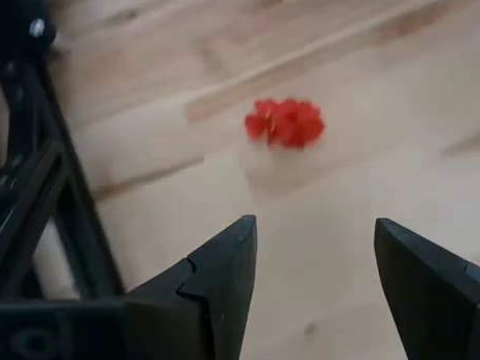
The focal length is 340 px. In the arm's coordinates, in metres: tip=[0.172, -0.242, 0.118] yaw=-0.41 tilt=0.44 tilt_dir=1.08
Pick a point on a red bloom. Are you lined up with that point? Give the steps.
Red bloom: pixel (286, 123)
Going straight down, the gripper lands at: (298, 218)
Offset right in the image ≈ -0.007 m
Offset up in the image ≈ 0.064 m
Image right, in the arm's axes = (cos(yaw), sin(yaw)) = (cos(-0.41), sin(-0.41)) = (0.917, -0.399)
Image up, in the arm's axes = (-sin(yaw), cos(yaw)) = (0.399, 0.917)
Move = offset right · image right + offset up · image up = -0.007 · (0.917, -0.399) + 0.064 · (0.399, 0.917) = (0.019, 0.061) m
Target = tip + move = (0.172, -0.242) + (0.019, 0.061) = (0.191, -0.181) m
Distance to move = √(0.019² + 0.061²) = 0.064 m
Lined up (within 0.02 m)? 0.064 ≥ 0.02, so no
